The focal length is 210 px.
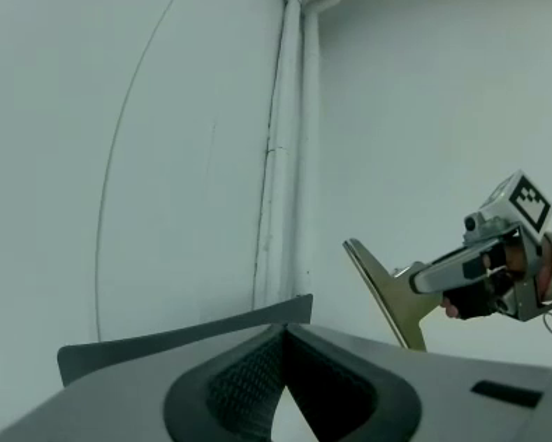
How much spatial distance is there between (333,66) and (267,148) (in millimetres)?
976

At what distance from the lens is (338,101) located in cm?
117.8

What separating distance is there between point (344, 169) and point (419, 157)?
401 millimetres

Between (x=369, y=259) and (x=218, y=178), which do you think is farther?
(x=218, y=178)

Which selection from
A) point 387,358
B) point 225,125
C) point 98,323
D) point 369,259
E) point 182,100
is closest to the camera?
point 387,358

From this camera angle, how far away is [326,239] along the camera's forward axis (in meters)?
1.11

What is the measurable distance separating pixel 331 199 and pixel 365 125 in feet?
1.55

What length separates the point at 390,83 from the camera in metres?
1.02

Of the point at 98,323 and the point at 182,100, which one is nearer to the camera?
the point at 98,323

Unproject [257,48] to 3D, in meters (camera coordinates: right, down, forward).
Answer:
(-0.084, -0.751, 0.769)

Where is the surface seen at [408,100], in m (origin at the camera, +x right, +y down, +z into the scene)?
(0.733, -0.680, 0.963)

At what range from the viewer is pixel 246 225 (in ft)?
2.45

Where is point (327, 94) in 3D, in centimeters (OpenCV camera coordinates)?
(32.9, -82.0, 122.5)

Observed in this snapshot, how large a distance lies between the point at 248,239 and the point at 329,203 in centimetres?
56.7

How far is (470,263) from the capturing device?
0.526ft

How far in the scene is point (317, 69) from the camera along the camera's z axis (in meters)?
1.04

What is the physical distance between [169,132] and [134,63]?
0.690 ft

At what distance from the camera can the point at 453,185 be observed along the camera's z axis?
2.692 feet

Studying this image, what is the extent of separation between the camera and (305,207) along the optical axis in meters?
0.91

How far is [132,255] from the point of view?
0.45 metres

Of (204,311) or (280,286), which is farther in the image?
(280,286)

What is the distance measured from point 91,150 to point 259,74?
70.1cm

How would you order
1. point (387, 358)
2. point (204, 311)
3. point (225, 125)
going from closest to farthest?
point (387, 358), point (204, 311), point (225, 125)
